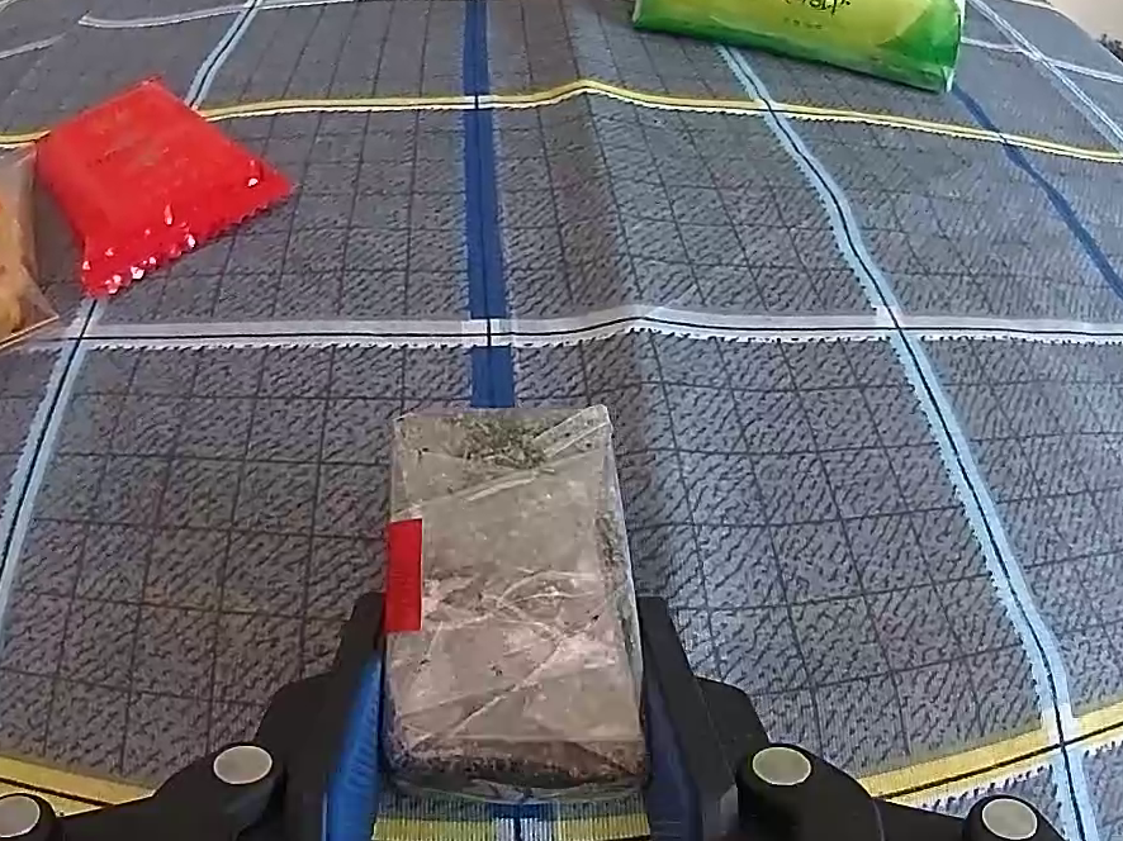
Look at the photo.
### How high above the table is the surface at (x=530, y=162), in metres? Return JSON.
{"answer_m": 0.000}

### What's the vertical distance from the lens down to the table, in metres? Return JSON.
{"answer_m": 0.125}

